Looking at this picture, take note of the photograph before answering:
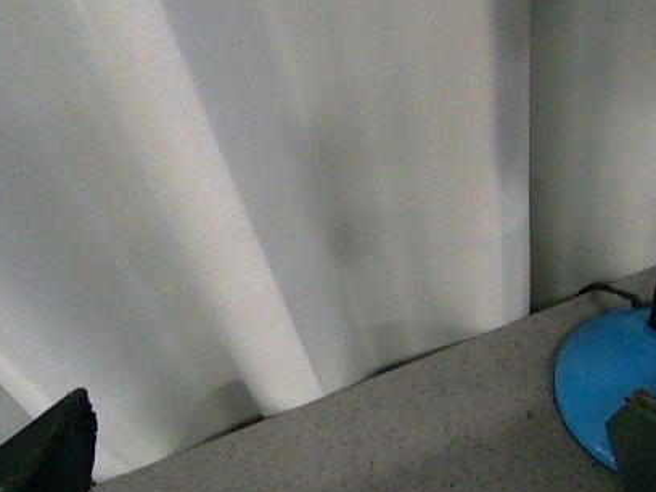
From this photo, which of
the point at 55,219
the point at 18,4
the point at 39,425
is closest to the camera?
the point at 39,425

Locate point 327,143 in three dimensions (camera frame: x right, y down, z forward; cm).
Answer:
(-0.1, -5.9, 37.7)

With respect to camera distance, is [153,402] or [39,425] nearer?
[39,425]

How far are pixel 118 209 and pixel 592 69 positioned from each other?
11.51 inches

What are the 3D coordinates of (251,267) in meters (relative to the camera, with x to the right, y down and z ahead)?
(-0.045, 0.013, 0.376)

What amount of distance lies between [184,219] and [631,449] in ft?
0.949

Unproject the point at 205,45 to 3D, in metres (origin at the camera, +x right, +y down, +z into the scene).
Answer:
(-0.056, -0.090, 0.292)

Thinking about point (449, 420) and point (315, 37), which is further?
point (449, 420)

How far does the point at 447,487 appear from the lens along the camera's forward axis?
40.7 cm

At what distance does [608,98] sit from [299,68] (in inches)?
7.96

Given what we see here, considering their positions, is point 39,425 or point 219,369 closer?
point 39,425

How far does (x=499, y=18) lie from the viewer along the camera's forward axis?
337 millimetres

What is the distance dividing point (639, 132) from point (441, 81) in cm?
15.2

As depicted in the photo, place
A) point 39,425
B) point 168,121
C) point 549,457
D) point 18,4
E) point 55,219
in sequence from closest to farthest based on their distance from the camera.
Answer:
point 39,425, point 18,4, point 168,121, point 55,219, point 549,457

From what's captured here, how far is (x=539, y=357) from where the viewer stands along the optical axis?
46.8cm

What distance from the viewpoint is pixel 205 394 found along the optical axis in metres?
0.464

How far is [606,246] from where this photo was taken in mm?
498

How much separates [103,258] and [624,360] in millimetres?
337

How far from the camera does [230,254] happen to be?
0.369 meters

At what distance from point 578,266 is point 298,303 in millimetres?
240

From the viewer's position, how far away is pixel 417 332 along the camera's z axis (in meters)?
0.505

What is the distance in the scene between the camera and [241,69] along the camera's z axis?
314 mm

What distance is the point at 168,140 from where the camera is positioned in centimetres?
31.5
